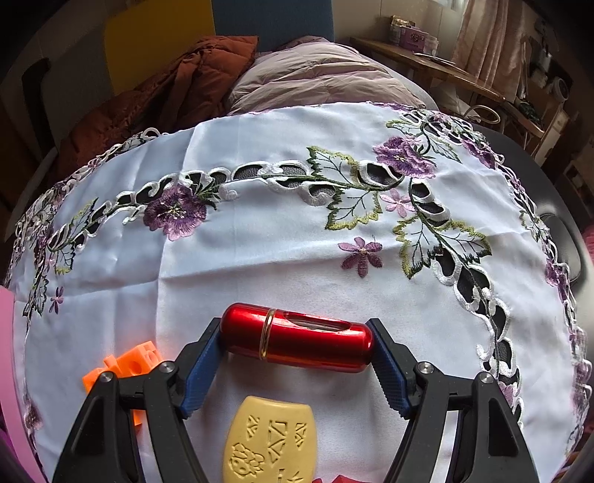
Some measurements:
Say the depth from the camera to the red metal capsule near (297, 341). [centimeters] Around 9.7 cm.
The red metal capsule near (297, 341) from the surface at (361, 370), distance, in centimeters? 3.5 cm
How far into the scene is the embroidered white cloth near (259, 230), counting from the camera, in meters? Estimated at 0.146 m.
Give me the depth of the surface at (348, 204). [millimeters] The camera is 155 mm from the surface at (348, 204).
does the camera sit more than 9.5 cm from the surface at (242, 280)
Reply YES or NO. YES
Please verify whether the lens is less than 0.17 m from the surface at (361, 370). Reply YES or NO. YES
